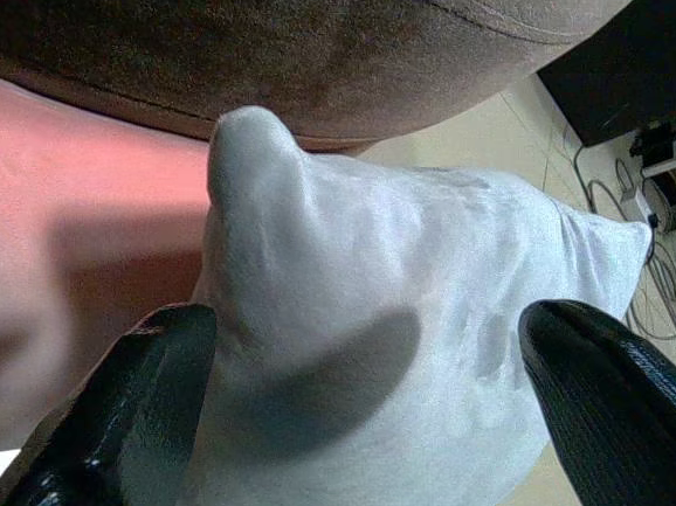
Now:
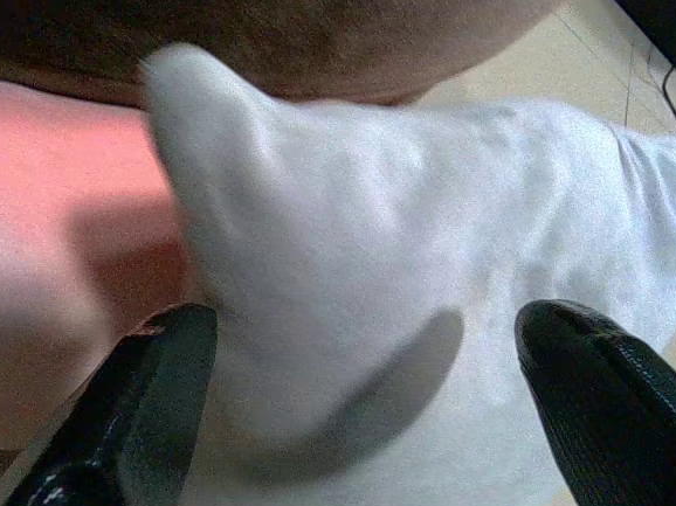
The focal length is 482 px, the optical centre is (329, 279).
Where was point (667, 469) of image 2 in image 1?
on the gripper
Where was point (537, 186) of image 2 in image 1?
[505, 250]
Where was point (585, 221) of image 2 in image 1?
[536, 282]
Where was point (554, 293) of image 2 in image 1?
[509, 340]
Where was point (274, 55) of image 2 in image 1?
[269, 95]
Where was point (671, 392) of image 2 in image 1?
on the gripper
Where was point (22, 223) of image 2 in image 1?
[3, 223]
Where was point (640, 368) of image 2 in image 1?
on the gripper
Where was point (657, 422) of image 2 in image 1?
on the gripper
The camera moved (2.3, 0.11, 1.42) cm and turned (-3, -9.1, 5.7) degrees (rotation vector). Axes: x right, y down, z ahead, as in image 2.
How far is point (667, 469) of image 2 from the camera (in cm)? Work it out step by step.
Match in image 1: it moves with the camera, so can't triangulate
Depth ~ 6.2 cm
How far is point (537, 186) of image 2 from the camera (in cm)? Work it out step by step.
Match in image 1: (505, 250)
Lens distortion: small
Corrected for the turn = (505, 250) rotated by (3, 9.1, -5.7) degrees = (594, 199)
Shift in x = 594 - 537 = 57 px
Pixels from centre = 594 - 329 = 265 px
Depth = (focal length * move right - pixels from centre * move ahead) / shift = (482 * 2.3 - 265 * 1.42) / 57 = (1108.6 - 376.3) / 57 = 732.3 / 57 = 12.8 cm
